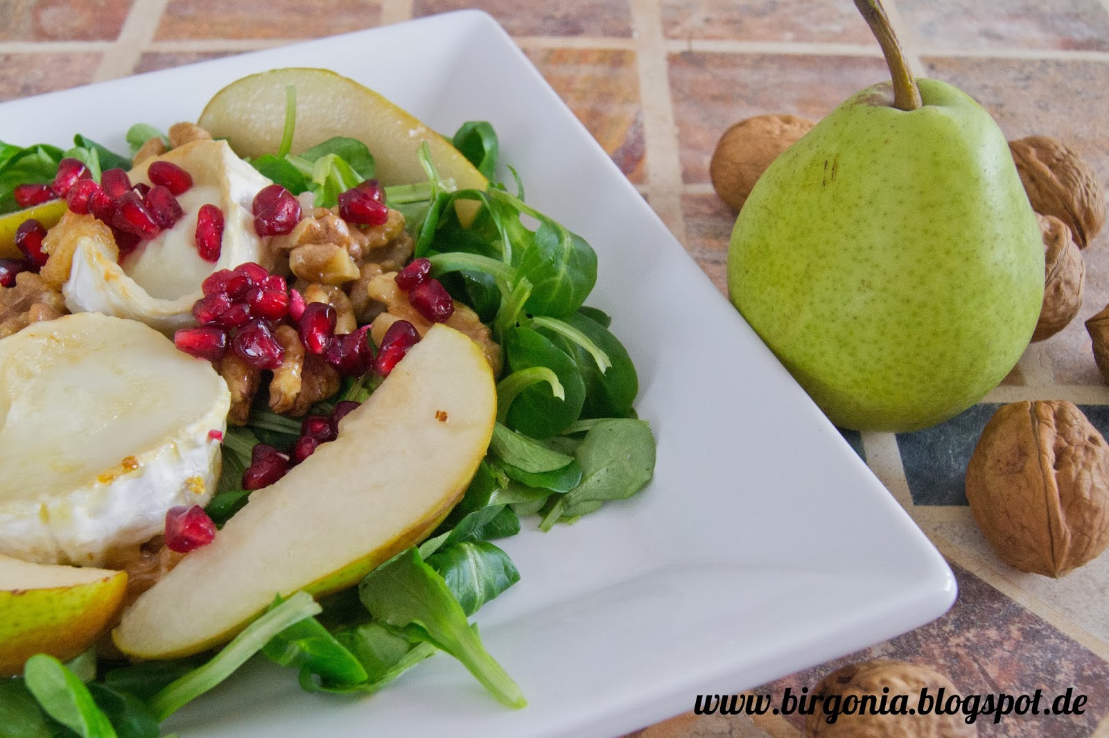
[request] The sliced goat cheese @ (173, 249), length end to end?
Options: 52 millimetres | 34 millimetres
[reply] 52 millimetres
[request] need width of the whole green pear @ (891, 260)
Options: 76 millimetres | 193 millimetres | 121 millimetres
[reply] 76 millimetres
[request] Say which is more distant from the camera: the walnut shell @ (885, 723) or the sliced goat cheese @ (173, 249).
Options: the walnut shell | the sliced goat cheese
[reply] the sliced goat cheese
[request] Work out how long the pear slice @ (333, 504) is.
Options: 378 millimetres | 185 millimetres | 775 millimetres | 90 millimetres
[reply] 90 millimetres
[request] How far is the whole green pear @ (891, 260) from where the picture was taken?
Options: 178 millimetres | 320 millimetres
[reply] 320 millimetres
